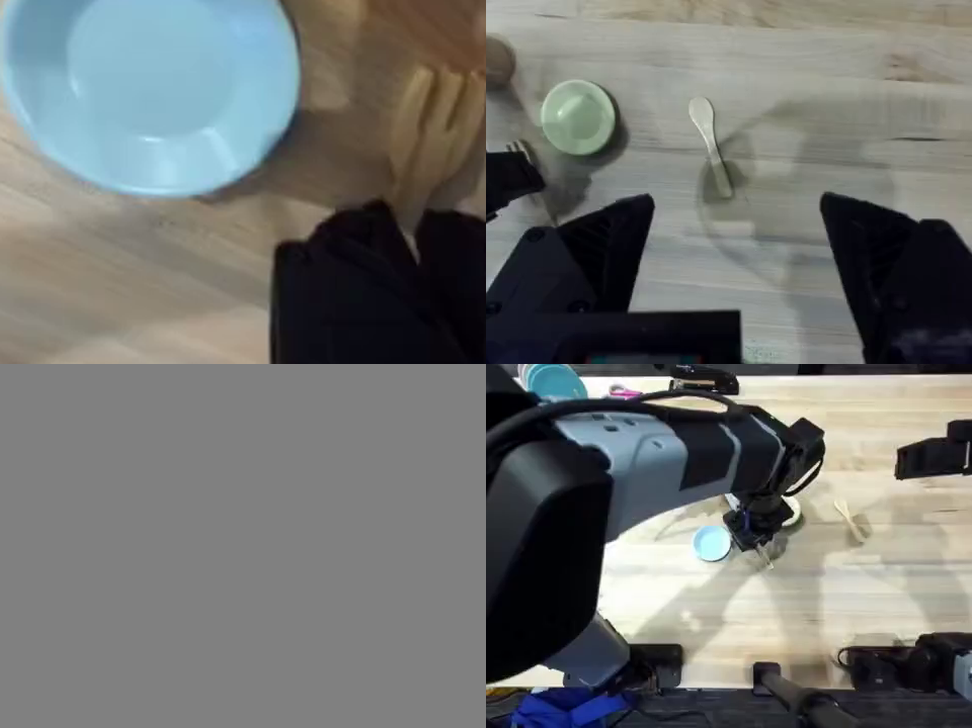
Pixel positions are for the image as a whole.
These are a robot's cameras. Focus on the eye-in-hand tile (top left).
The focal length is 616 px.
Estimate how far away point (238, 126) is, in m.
0.179
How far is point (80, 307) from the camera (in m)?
0.231
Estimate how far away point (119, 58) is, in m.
0.169
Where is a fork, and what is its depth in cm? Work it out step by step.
Position in the image: (434, 131)
Edges: (391, 135), (465, 160)
Size in pixels = sqrt((465 - 391)^2 + (160 - 135)^2) = 78 px
True size ≈ 2.5 cm
Depth = focal length * true size / size in pixels = 616 * 2.5 / 78 = 19.7 cm
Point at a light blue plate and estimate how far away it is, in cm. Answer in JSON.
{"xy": [150, 58], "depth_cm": 16.9}
